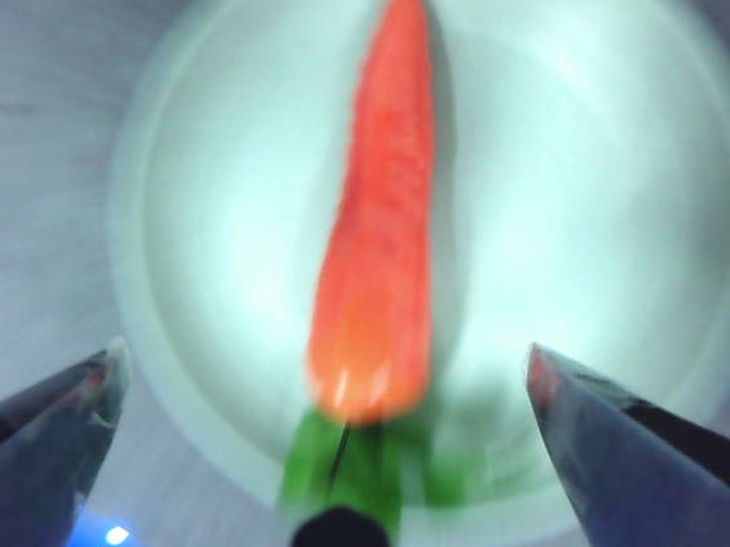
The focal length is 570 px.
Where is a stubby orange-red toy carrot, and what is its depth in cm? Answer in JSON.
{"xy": [367, 355], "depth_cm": 17.6}
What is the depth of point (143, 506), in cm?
8.4
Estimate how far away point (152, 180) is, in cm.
23.1
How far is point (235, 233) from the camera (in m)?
0.223
